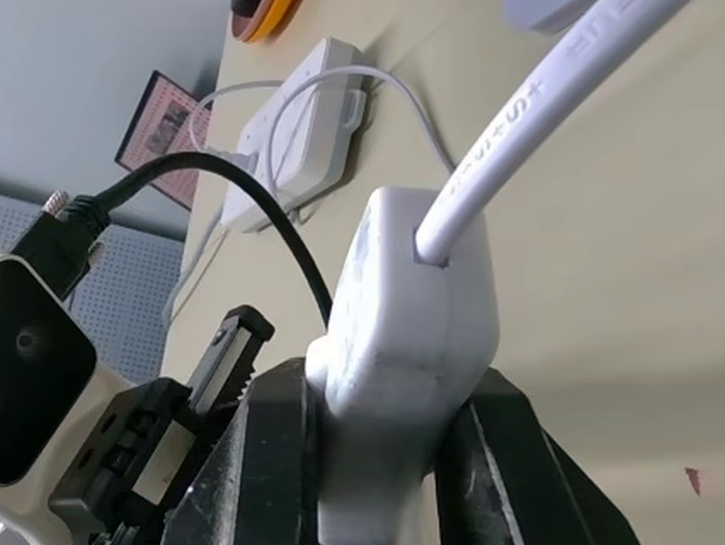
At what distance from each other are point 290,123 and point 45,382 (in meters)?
0.304

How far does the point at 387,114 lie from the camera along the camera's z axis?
1.274 feet

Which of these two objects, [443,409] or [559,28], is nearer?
[443,409]

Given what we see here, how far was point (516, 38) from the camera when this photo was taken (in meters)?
0.290

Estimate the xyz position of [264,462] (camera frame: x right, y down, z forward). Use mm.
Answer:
(-10, 20, 67)

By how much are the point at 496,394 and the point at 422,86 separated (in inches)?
11.81

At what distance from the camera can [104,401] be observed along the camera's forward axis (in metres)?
0.169

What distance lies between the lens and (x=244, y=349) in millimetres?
176

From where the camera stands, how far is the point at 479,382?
74 mm

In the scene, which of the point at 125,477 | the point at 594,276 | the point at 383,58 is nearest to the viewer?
the point at 125,477

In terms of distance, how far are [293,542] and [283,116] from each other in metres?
0.408

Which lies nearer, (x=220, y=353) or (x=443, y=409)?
(x=443, y=409)

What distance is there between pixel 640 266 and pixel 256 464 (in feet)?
0.551

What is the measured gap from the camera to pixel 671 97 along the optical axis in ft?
0.699

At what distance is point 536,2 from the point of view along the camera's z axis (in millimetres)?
269

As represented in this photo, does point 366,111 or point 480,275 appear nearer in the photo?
point 480,275

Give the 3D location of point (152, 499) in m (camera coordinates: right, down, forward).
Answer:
(-0.048, 0.052, 0.146)

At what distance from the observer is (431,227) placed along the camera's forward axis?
7.2cm

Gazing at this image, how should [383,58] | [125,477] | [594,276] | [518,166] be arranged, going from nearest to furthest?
[518,166] < [125,477] < [594,276] < [383,58]

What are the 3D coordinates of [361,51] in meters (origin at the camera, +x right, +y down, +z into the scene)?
(-0.001, -0.142, 0.446)

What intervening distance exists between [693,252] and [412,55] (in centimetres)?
23.0

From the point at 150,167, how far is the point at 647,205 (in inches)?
5.85

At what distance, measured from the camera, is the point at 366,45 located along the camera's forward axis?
0.445 m
